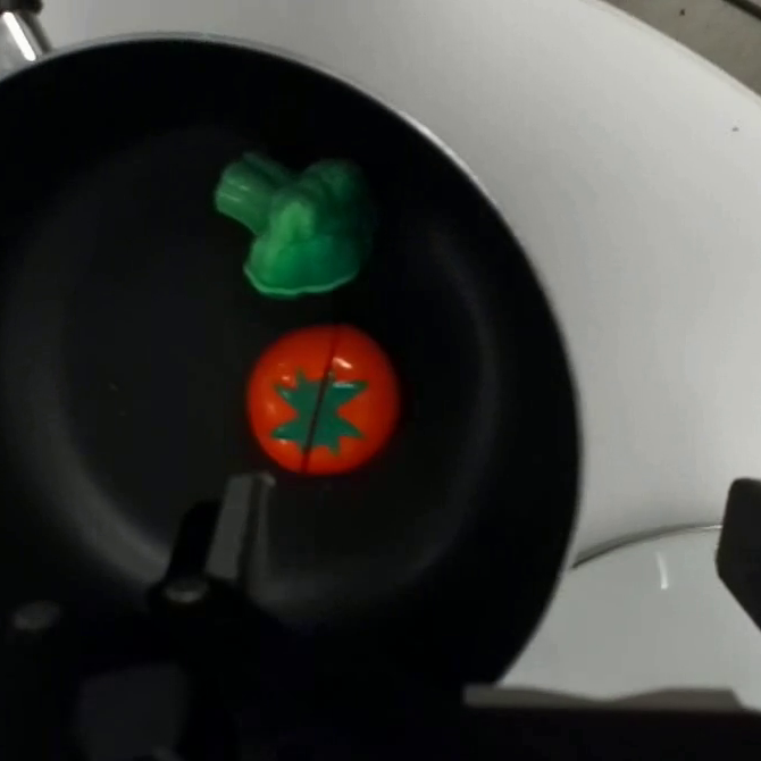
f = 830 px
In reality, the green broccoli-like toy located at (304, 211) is 5 cm wide.
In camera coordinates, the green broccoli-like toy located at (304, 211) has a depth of 29 cm.
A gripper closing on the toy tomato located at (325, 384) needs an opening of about 6 cm.
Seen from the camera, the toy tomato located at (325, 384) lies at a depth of 30 cm.
